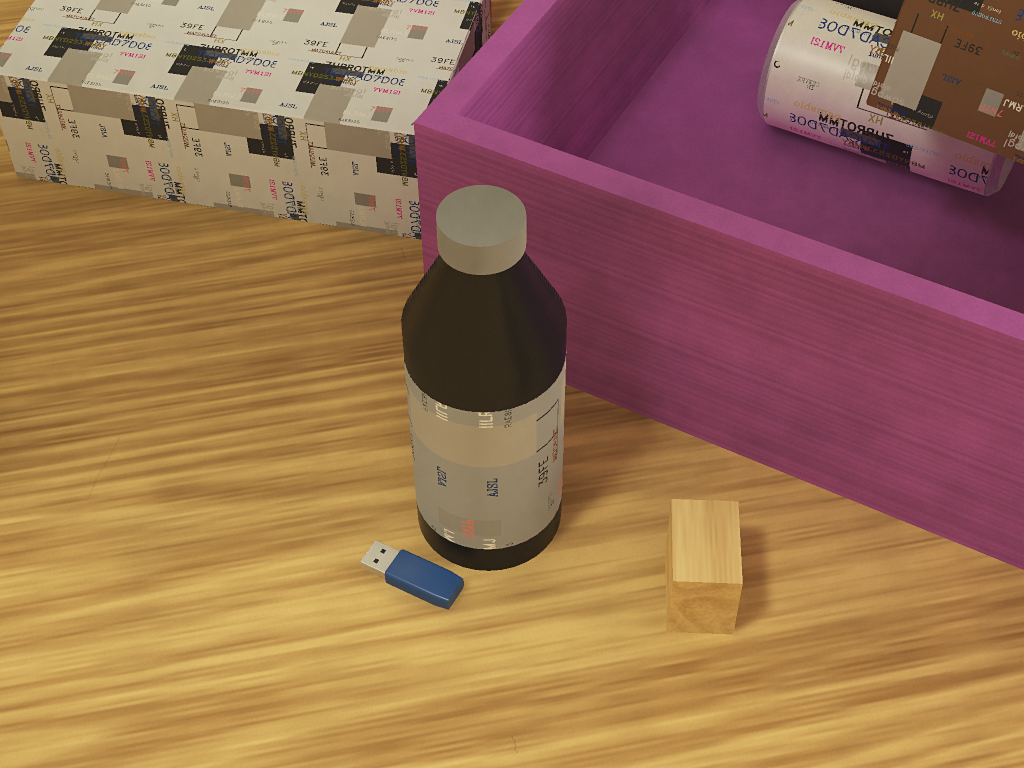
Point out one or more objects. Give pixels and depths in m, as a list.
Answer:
- bottle (485, 387): 0.543 m

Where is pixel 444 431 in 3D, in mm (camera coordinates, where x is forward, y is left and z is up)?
(567, 24, -17)

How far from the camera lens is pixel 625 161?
0.784 m

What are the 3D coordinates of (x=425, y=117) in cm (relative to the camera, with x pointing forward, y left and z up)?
(62.5, 3.4, 10.6)

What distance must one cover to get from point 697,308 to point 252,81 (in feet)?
0.813

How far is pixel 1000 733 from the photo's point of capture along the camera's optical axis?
579 mm

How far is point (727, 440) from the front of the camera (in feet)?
2.175

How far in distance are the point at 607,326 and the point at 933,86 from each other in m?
0.160

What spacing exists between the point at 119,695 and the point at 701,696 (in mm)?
219

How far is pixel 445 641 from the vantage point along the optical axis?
0.606 meters

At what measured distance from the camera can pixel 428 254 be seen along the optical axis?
0.677m

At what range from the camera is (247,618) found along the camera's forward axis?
614mm

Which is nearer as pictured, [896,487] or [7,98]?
[896,487]

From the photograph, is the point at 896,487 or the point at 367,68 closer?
the point at 896,487

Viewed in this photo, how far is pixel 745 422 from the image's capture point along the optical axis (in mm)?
649

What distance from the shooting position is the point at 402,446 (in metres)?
0.669

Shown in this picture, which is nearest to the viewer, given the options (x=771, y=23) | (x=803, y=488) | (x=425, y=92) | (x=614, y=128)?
(x=803, y=488)
